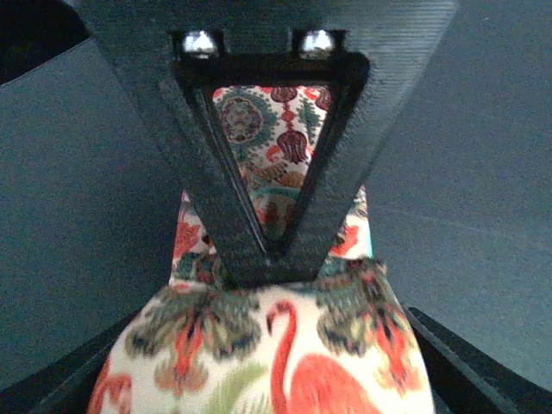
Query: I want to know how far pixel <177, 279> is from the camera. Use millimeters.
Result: 87 mm
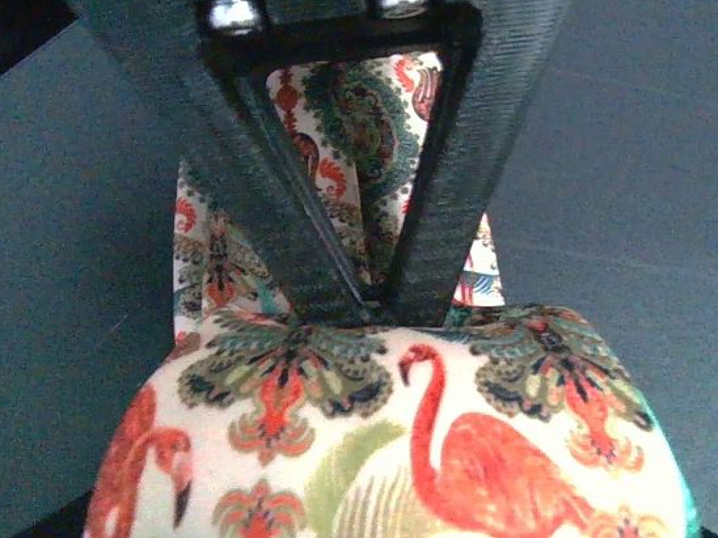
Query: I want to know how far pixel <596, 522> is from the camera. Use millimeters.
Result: 49 mm
